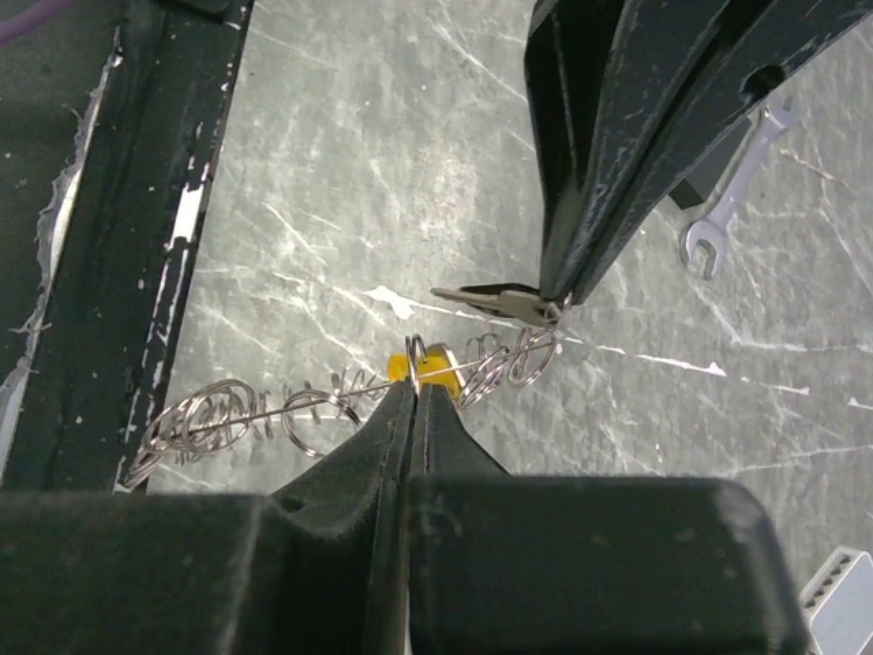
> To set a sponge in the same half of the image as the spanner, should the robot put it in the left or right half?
Right
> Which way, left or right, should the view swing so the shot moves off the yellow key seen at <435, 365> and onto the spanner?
Right
